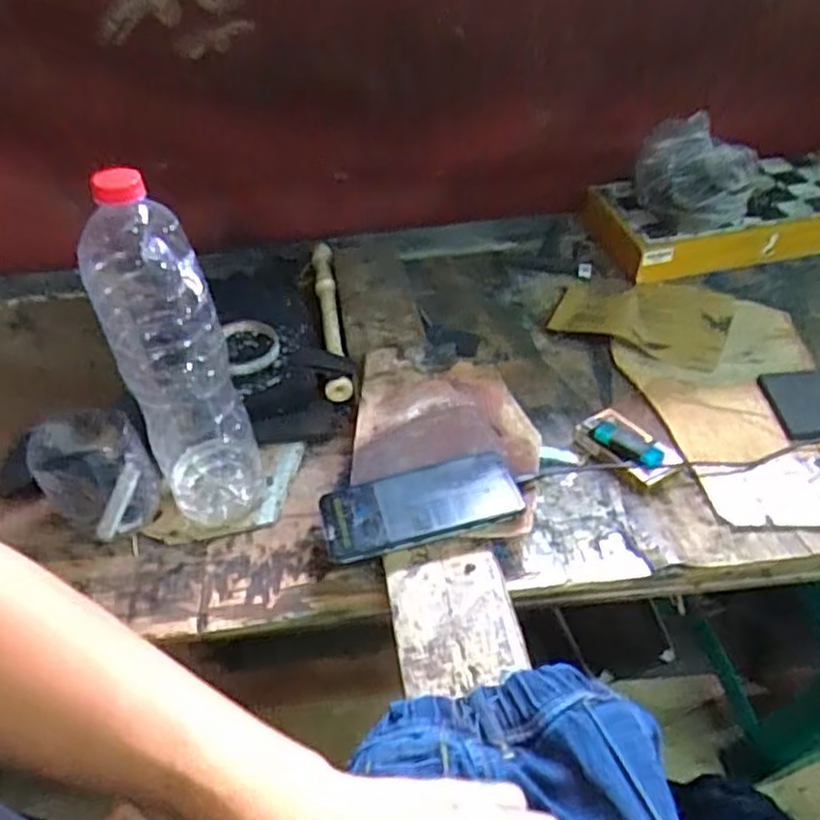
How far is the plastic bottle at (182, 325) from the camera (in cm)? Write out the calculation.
Endpoints: (98, 171), (241, 520)
Physical size ~ 30.6 cm
Size in the image = sqrt((241 - 98)**2 + (520 - 171)**2) = 377 px
Focal length ~ 700 px
Distance = focal length * physical size / size in the image = 700 * 30.6 / 377 = 56.8 cm
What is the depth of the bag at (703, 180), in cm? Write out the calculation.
Endpoints: (634, 173), (757, 172)
Physical size ~ 16.0 cm
Size in the image = sqrt((757 - 634)**2 + (173 - 172)**2) = 123 px
Distance = focal length * physical size / size in the image = 700 * 16.0 / 123 = 91.1 cm
